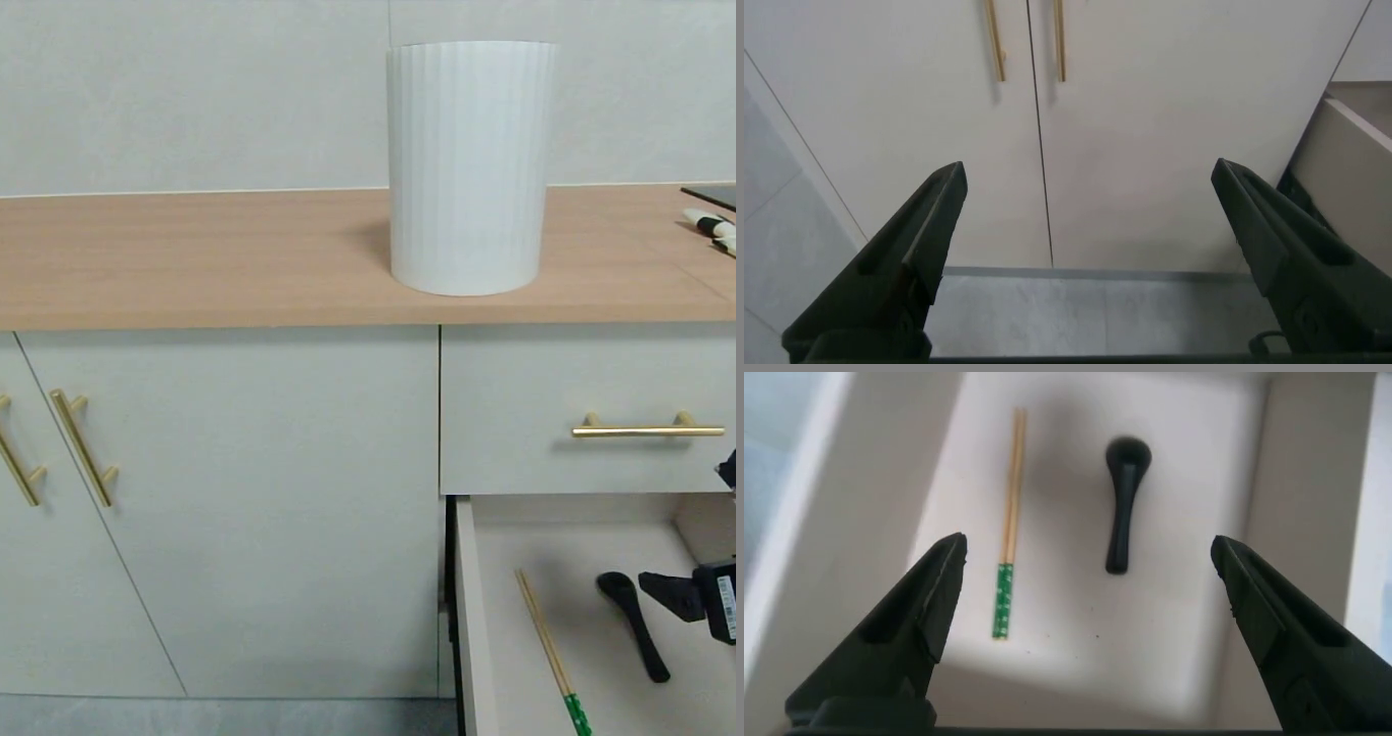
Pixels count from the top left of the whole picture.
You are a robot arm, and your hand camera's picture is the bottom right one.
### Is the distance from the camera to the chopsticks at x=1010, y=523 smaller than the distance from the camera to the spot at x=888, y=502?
Nope

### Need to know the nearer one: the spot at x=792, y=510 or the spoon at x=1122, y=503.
spot at x=792, y=510

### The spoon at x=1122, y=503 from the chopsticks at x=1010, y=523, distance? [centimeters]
11.7

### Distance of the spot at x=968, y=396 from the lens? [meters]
0.362

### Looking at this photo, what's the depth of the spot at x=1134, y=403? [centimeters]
36.2

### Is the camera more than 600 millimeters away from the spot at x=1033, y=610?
Nope

